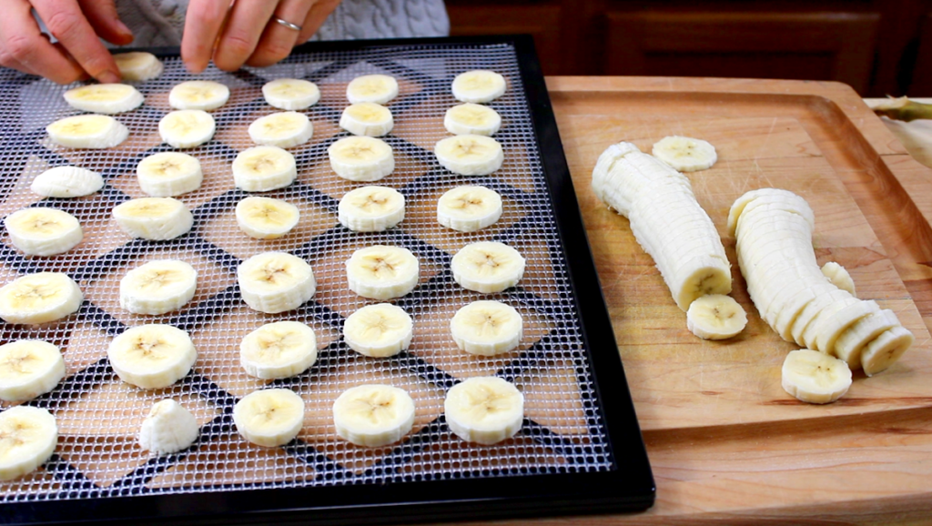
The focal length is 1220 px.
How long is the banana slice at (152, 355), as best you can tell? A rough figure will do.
approx. 33 millimetres
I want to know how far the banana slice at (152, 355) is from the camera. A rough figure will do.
approx. 450 millimetres
